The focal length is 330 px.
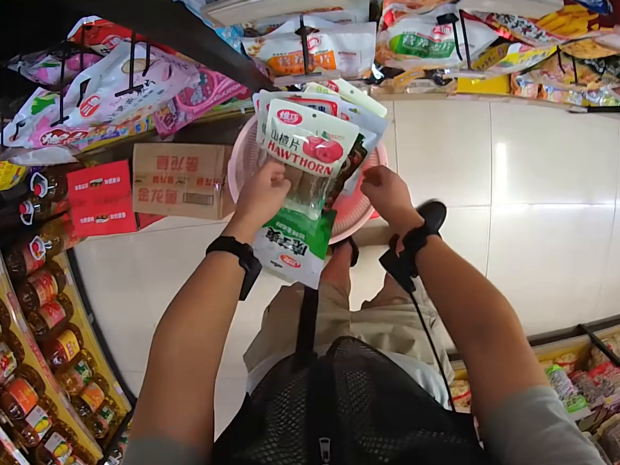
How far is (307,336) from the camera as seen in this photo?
1.837 ft

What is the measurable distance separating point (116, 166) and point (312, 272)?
90.6 centimetres

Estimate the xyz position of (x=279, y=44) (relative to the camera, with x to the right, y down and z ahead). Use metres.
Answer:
(-0.067, -0.368, 0.565)

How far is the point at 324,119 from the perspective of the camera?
1.821 feet

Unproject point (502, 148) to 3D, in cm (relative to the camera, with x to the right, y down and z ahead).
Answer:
(86.9, -40.6, 129.1)

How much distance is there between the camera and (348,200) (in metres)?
0.776

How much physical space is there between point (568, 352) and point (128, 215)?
221.9 cm

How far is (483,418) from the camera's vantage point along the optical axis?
0.238 metres

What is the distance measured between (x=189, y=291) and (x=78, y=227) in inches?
44.35

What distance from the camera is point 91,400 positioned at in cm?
125.1

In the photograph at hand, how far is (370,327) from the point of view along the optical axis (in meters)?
0.606

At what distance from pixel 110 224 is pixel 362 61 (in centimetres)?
108.4

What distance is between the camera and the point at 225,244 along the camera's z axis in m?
0.435

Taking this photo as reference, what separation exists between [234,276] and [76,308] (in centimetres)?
146.1

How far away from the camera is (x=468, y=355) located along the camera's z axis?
32.4 cm

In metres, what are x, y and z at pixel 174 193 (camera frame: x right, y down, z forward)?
(-0.439, -0.132, 1.001)

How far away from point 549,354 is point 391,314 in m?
1.349

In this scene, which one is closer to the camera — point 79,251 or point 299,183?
point 299,183

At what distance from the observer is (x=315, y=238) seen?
0.686 m

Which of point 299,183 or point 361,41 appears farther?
point 299,183
